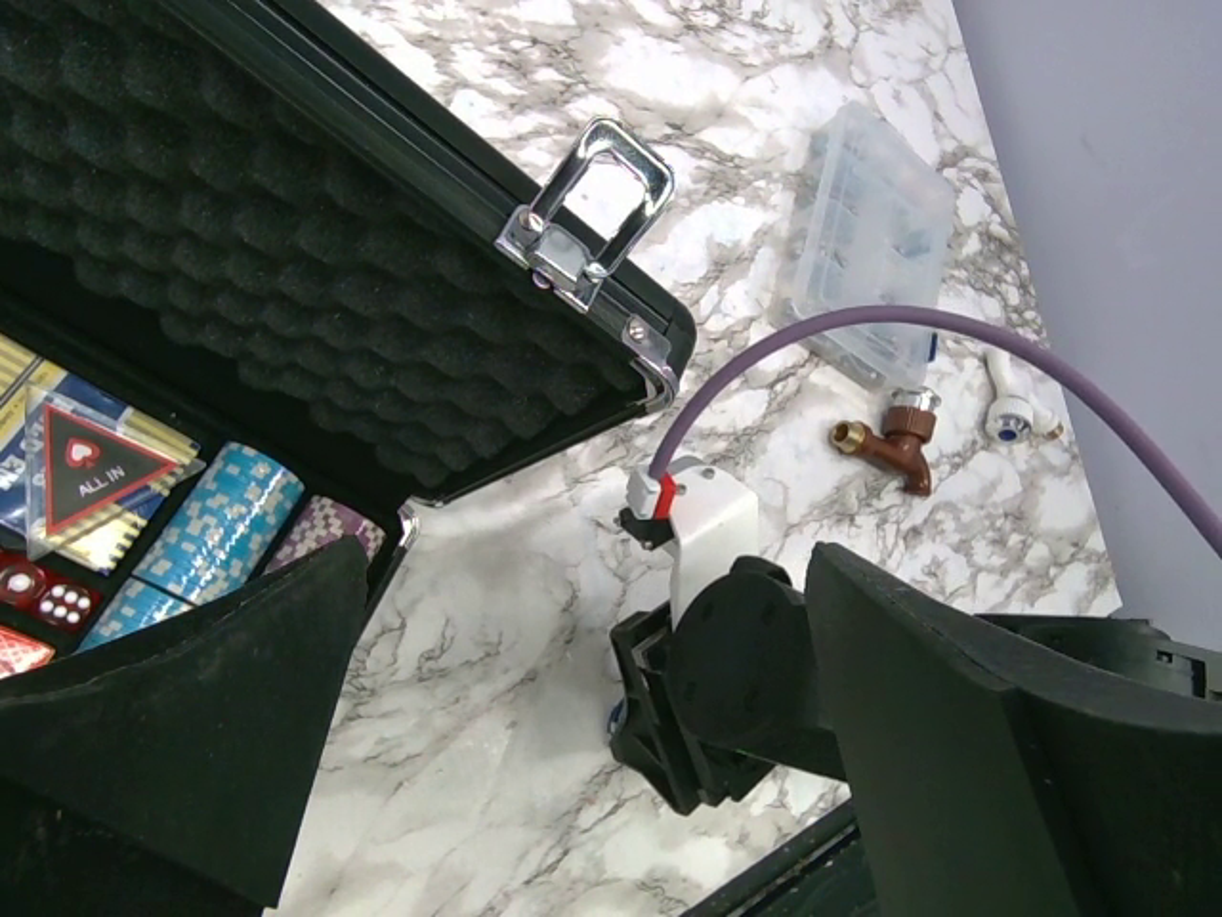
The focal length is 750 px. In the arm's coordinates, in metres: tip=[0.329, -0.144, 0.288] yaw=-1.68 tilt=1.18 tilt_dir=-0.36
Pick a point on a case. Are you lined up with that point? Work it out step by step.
Case: pixel (260, 239)
Going straight down, the gripper lands at: (326, 610)
Error right in the image ≈ -0.058 m
Error up in the image ≈ 0.107 m
Image right, in the arm's axes = (cos(yaw), sin(yaw)) = (cos(-1.68), sin(-1.68)) = (-0.109, -0.994)
Image up, in the arm's axes = (-sin(yaw), cos(yaw)) = (0.994, -0.109)
Move = error right × image right + error up × image up = -0.058 × (-0.109, -0.994) + 0.107 × (0.994, -0.109) = (0.113, 0.046) m
New position = tip + move = (0.329, -0.144) + (0.113, 0.046) = (0.442, -0.098) m
Distance to move = √(0.113² + 0.046²) = 0.122 m
Lined up (within 0.02 m)? 0.122 ≥ 0.02, so no
